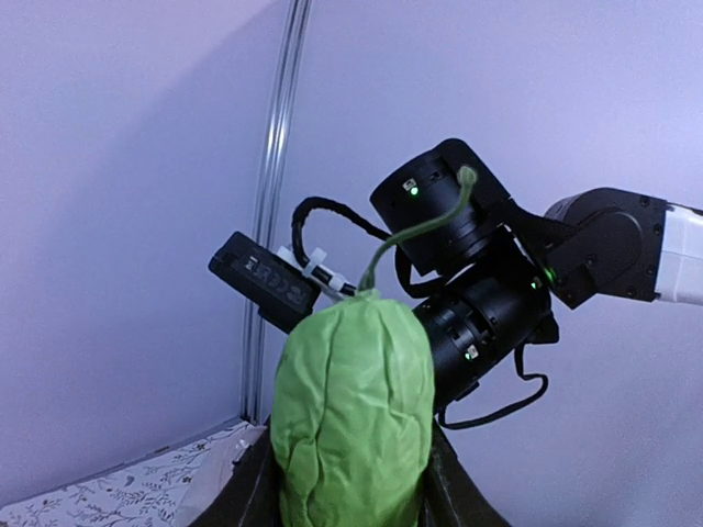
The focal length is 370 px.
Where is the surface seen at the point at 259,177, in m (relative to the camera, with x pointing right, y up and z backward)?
(-0.163, 0.151, -0.670)

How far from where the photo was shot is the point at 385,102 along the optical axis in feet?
1.877

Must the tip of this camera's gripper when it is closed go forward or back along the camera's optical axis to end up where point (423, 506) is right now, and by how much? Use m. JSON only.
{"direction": "back", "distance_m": 0.018}

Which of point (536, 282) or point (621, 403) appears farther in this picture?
point (621, 403)

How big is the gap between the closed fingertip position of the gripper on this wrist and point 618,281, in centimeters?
16.5

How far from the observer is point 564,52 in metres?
0.417

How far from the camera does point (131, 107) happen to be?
0.429 m

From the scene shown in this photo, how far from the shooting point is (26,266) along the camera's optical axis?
34.2cm

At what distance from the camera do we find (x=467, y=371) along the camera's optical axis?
0.595 ft

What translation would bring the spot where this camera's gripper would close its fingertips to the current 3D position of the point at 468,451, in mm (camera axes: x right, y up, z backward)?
(187, -248, -417)

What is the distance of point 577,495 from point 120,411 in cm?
71.6

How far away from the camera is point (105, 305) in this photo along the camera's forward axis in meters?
0.448

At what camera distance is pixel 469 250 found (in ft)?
0.643

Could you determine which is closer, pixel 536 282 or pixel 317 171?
pixel 536 282

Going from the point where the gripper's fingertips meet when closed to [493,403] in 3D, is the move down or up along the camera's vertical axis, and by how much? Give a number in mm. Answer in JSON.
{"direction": "down", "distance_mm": 163}

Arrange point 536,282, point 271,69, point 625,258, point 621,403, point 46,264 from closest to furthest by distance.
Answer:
point 625,258 < point 536,282 < point 46,264 < point 621,403 < point 271,69

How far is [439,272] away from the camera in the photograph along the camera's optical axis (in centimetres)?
20.7

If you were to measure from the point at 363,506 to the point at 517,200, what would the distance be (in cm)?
48.5

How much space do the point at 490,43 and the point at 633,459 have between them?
659 mm

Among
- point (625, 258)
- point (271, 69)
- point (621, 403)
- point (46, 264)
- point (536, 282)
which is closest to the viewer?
point (625, 258)

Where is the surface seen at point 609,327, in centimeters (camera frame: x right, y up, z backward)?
(35.4, -9.3, -41.8)

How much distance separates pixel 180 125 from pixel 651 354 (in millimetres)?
755

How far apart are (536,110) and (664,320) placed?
0.339 m

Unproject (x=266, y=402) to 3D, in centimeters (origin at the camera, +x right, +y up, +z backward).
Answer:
(-16.6, -29.2, -71.3)

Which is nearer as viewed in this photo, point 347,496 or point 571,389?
point 347,496

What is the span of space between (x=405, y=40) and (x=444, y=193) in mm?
475

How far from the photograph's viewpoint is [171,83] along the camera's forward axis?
475 mm
